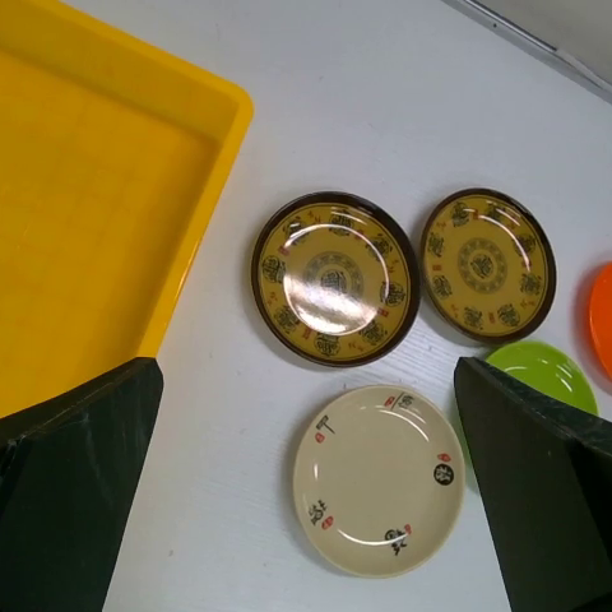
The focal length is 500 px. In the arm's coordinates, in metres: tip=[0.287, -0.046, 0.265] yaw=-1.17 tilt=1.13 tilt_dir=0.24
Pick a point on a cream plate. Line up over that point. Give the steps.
Cream plate: at (379, 481)
Spot straight below the gripper: (216, 400)
Gap right in the image ≈ 0.135 m
Gap up in the image ≈ -0.066 m
Image right, in the arm's axes = (cos(yaw), sin(yaw)) = (cos(-1.17), sin(-1.17)) = (0.390, -0.921)
Image up, in the arm's axes = (-sin(yaw), cos(yaw)) = (0.921, 0.390)
Move = gap right × image right + gap up × image up = 0.135 × (0.390, -0.921) + (-0.066) × (0.921, 0.390) = (-0.008, -0.150) m
Target = tip + move = (0.287, -0.046) + (-0.008, -0.150) = (0.279, -0.196) m
Length of the move = √((-0.008)² + (-0.150)²) = 0.150 m
Lined up to begin with (within 0.02 m)? 0.150 ≥ 0.02, so no
